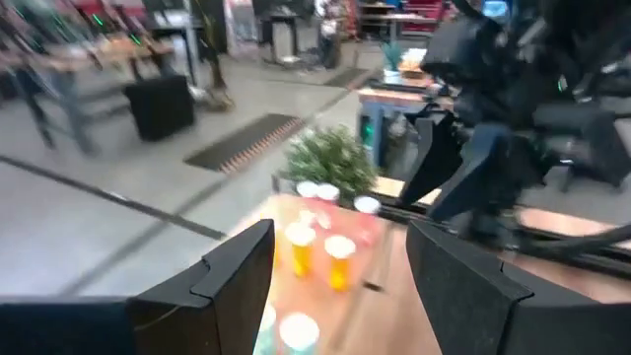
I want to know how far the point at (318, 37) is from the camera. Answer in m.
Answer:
5.23 m
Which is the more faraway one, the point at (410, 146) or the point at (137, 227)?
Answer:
the point at (410, 146)
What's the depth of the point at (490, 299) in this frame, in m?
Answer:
0.07 m
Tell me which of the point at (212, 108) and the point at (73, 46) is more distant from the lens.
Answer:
the point at (212, 108)
